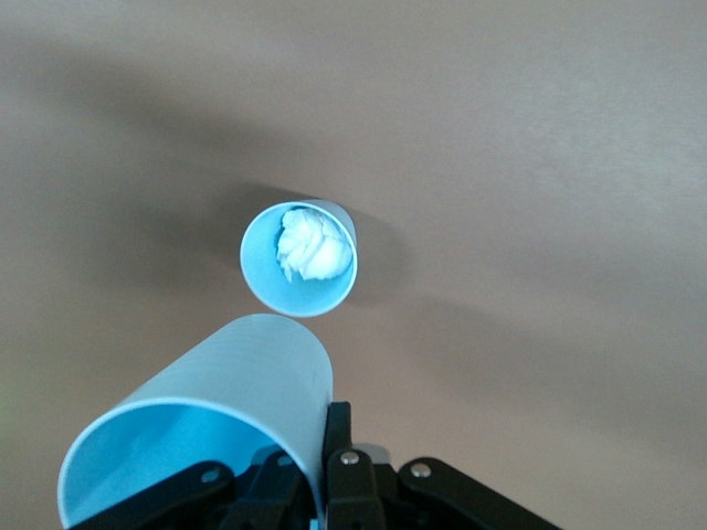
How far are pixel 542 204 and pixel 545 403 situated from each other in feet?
0.578

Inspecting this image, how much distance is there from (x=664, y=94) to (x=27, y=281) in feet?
1.796

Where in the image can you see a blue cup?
[199,413]

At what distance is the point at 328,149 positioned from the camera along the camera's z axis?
1.081ft

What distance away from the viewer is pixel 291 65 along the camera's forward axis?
12.39 inches

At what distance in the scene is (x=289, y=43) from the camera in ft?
1.017

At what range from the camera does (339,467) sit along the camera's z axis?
0.113 m

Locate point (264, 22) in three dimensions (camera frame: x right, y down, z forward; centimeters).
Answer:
(-6.7, -17.7, 30.8)

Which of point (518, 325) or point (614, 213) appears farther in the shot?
point (518, 325)

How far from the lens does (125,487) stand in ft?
0.468

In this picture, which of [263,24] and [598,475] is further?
[598,475]

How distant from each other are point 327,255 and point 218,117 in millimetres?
144

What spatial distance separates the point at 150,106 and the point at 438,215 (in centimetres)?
24.3

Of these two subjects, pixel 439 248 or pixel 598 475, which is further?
pixel 598 475

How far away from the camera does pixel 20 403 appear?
44.1 cm

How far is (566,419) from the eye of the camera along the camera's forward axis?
37.6 centimetres

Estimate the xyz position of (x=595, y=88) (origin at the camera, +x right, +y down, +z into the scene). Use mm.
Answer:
(168, -125, 296)

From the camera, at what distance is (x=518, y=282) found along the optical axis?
34.4cm
